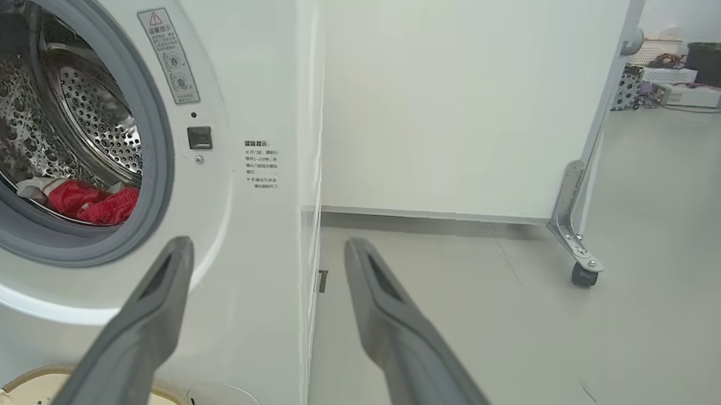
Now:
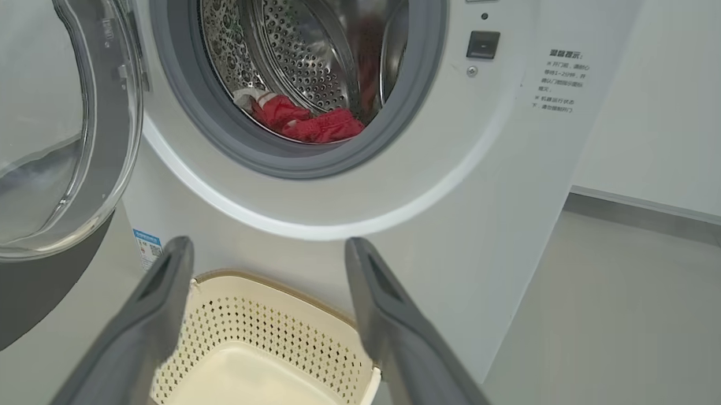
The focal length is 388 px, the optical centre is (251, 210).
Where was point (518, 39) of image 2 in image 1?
[223, 132]
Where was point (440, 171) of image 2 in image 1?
[204, 244]
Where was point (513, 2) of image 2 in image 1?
[211, 103]
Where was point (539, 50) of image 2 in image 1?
[238, 141]
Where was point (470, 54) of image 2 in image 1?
[193, 146]
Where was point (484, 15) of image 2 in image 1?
[193, 114]
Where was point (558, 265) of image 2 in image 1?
hidden
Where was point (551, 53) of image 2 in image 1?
[246, 143]
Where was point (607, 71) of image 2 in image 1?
[291, 153]
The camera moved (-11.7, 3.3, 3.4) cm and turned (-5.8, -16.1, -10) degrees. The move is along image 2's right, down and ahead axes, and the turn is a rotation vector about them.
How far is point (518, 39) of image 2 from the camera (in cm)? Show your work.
Match in image 1: (223, 132)
Lens distortion: too large to triangulate
Depth by eye ≈ 28.3 cm
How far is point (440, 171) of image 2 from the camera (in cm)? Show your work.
Match in image 1: (204, 244)
Lens distortion: small
With the camera's turn undone = (204, 244) rotated by (5.8, 16.1, 10) degrees = (312, 206)
Disparity in x = 312 - 440 = -128 px
Pixels from centre = 312 - 251 = 61 px
Depth = (focal length * move right - pixels from centre * move ahead) / disparity = (388 * (-11.7) - 61 * 3.4) / (-128) = (-4539.6 - 207.4) / (-128) = -4747 / (-128) = 37.1 cm
